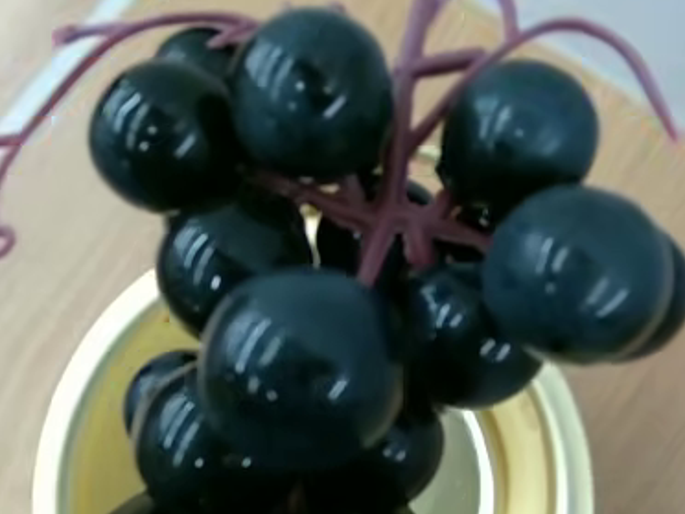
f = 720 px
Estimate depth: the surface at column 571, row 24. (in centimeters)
I'd estimate 27.9 centimeters.

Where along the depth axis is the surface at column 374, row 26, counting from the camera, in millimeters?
Around 329 millimeters.

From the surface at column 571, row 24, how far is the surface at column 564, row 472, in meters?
That's roughly 0.172 meters.

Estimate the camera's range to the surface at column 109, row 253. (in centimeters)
The depth is 31.2 centimeters.

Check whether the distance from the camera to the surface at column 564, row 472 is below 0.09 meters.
nope

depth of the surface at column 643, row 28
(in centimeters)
That's 27.0 centimeters.

